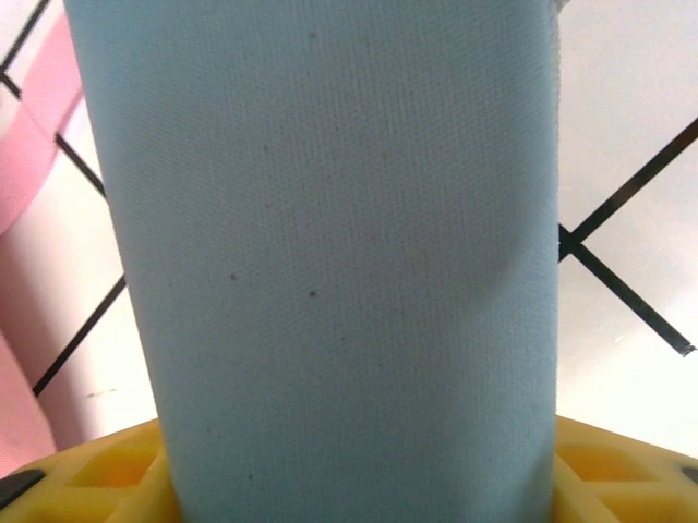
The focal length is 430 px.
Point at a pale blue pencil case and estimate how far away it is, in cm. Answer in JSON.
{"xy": [327, 218], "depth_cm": 5.6}
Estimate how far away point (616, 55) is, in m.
0.116
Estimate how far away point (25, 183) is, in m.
0.174
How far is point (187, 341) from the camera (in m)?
0.060
